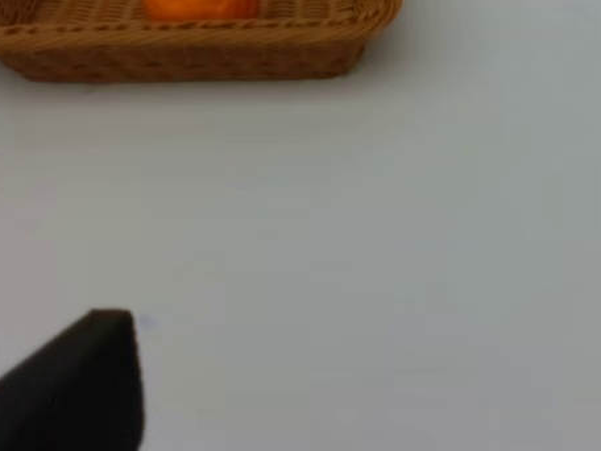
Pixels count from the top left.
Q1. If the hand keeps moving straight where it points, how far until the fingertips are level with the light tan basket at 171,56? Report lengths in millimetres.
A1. 392

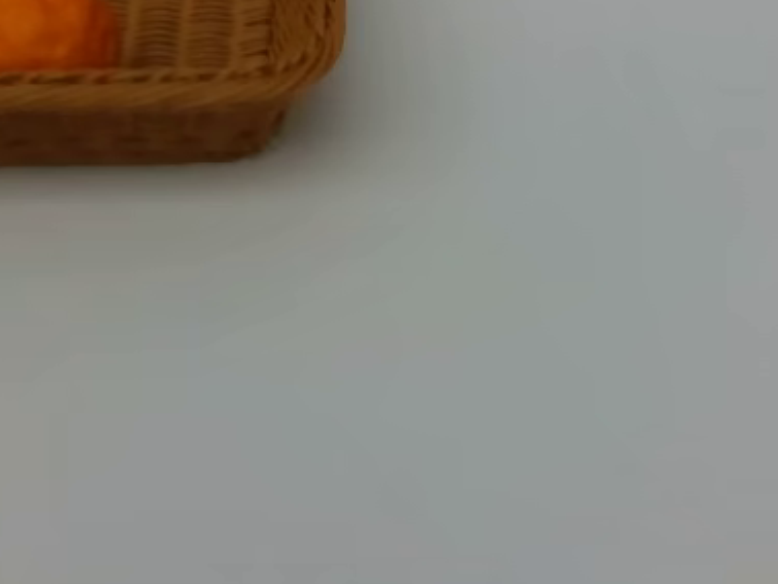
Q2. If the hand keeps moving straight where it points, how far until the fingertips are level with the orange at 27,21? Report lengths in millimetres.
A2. 390

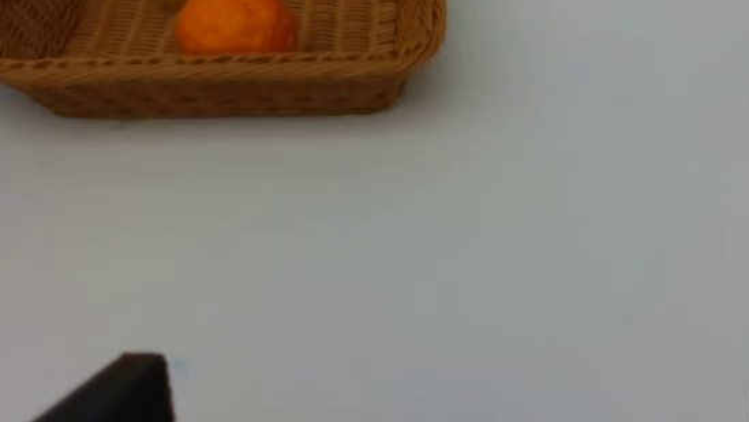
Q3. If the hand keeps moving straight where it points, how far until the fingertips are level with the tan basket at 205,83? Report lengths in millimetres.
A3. 381

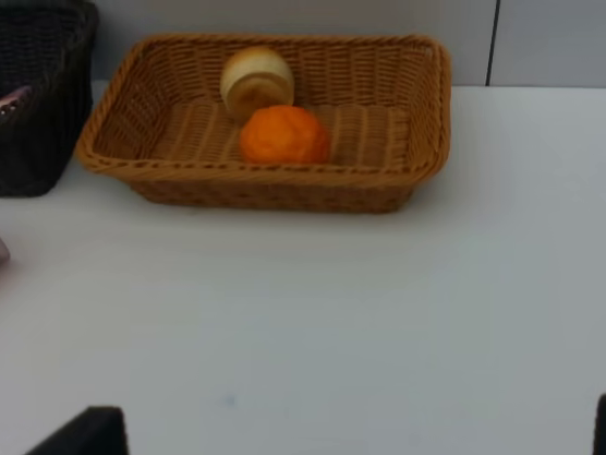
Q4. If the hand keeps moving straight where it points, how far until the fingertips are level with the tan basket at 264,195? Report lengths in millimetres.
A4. 421

